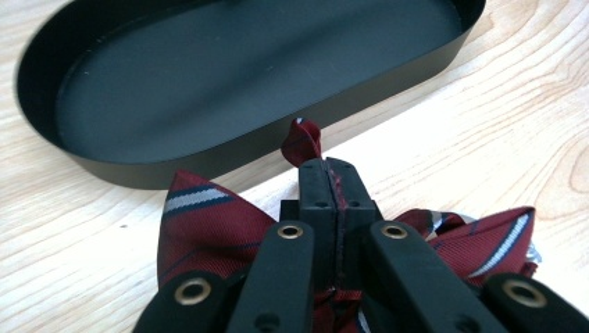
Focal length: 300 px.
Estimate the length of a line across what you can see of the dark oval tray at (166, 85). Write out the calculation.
Real size ≈ 20.6 cm
Edge pixels: (18, 94), (391, 94)
Size in pixels = 391 − 18 = 373 px
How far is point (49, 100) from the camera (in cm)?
17.9
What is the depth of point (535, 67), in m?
0.206
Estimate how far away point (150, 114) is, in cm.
18.4
